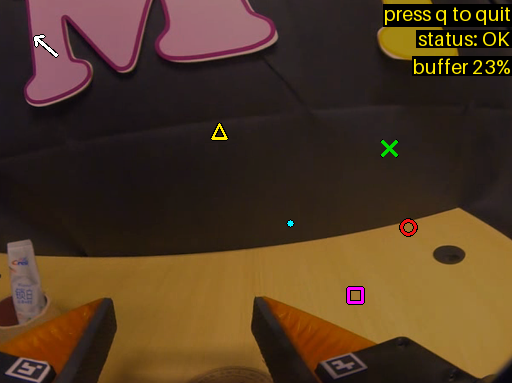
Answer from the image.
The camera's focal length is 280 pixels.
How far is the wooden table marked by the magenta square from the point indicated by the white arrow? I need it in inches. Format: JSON {"result_in": 24.0}
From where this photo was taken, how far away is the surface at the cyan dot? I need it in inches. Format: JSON {"result_in": 17.3}
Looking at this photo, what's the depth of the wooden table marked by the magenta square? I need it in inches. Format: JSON {"result_in": 12.3}
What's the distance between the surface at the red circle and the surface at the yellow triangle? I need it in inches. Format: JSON {"result_in": 14.9}
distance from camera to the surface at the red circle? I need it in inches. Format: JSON {"result_in": 17.3}
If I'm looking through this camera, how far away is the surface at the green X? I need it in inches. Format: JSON {"result_in": 15.4}
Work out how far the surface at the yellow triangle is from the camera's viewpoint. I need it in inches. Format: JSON {"result_in": 14.2}
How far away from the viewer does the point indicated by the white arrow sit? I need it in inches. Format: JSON {"result_in": 9.7}
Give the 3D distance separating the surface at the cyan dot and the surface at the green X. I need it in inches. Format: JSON {"result_in": 8.3}
